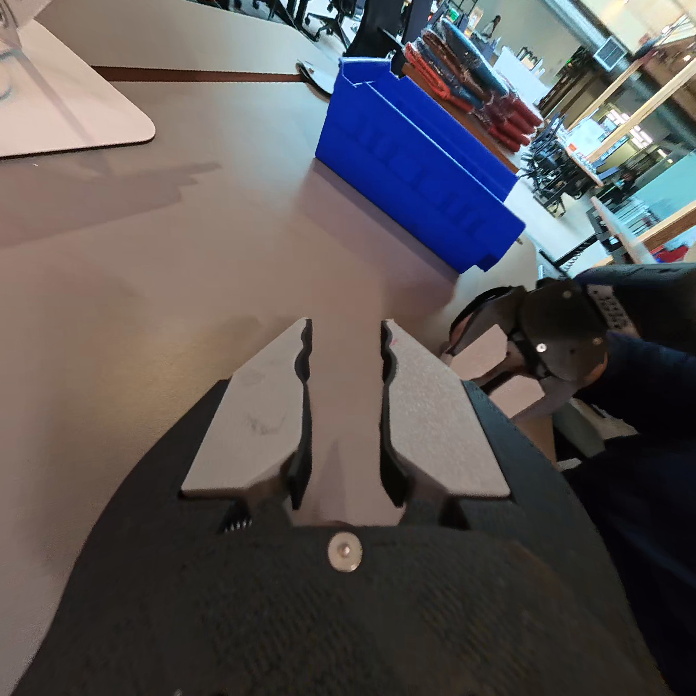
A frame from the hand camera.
Input: Distance of pixel (x=185, y=663) from the lens? Tell me briefly.
Output: Somewhere near 3.9 centimeters.
Input: Estimate the distance between the camera and pixel (x=176, y=49). Tell me briefly.
Output: Somewhere near 36.2 centimeters.
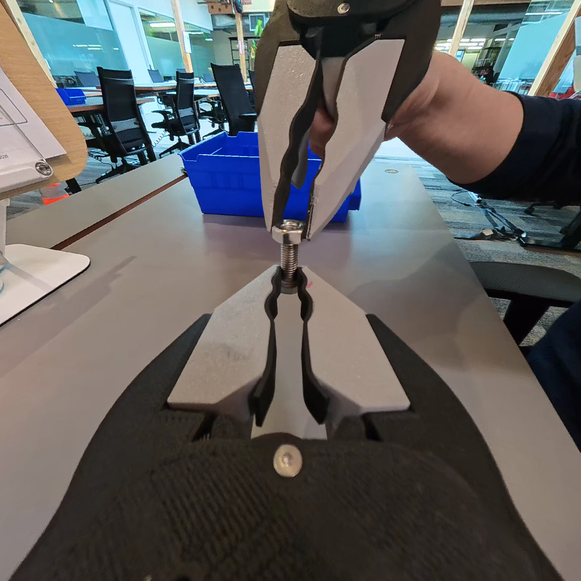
Input: Distance of pixel (x=506, y=85) from the lens? Tell me briefly.
Output: Somewhere near 440.2 centimeters.
Input: Estimate the distance between the camera and pixel (x=548, y=370). Tell me briefly.
Output: Somewhere near 28.7 centimeters.
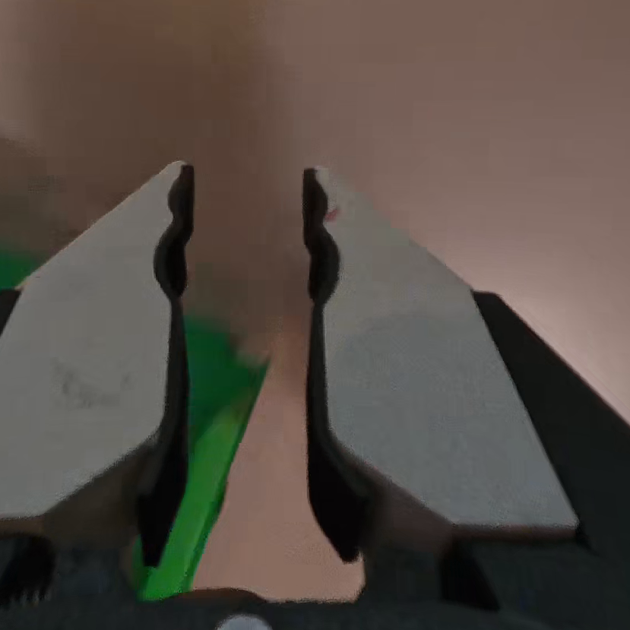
Input: Distance of pixel (x=321, y=370) from the lens? Tell me briefly.
Output: Somewhere near 8.3 centimeters.
Input: Estimate the distance between the camera and pixel (x=453, y=28). Tell me briefly.
Output: Somewhere near 22.8 centimeters.
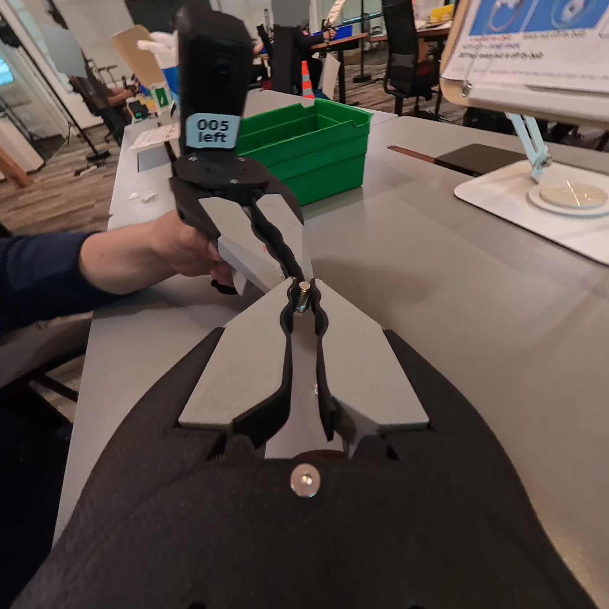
Input: Distance of pixel (x=507, y=294) from the lens? Tell me briefly.
Output: Somewhere near 24.3 centimeters.
Input: Estimate the distance between the camera and pixel (x=225, y=30). Tell me briefly.
Output: Somewhere near 14.9 centimeters.
